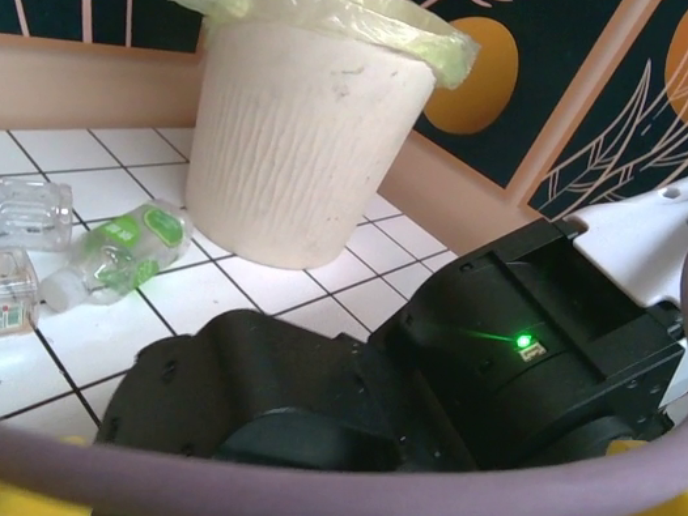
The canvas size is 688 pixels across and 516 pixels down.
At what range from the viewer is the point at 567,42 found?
0.73 metres

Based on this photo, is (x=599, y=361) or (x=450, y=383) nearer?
(x=599, y=361)

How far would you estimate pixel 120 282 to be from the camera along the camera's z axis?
1.521 feet

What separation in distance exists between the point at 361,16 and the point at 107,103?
445mm

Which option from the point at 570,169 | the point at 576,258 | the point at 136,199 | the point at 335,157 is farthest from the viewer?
the point at 570,169

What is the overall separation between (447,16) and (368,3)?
240mm

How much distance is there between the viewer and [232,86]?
50.5 centimetres

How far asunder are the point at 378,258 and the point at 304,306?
0.18 m

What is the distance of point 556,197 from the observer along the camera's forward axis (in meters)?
0.78

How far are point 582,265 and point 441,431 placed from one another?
7.3cm

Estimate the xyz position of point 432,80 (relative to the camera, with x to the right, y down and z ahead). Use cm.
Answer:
(8.9, -17.8, 52.6)

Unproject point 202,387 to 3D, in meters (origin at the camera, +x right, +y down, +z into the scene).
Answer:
(-0.036, 0.033, 0.130)

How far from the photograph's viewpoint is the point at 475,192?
85.8cm

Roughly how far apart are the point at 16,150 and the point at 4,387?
0.35m

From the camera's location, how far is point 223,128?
0.53m

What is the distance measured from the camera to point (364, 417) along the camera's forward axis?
0.14 metres

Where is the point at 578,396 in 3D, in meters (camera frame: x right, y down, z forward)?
(0.066, 0.039, 0.144)

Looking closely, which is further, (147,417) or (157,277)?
(157,277)

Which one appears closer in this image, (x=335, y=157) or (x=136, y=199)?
(x=335, y=157)

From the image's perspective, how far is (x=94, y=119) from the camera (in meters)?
0.72

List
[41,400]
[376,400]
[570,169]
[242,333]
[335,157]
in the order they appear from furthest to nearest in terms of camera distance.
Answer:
[570,169], [335,157], [41,400], [376,400], [242,333]

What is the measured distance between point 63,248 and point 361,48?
13.25 inches

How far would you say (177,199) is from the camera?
0.65 m
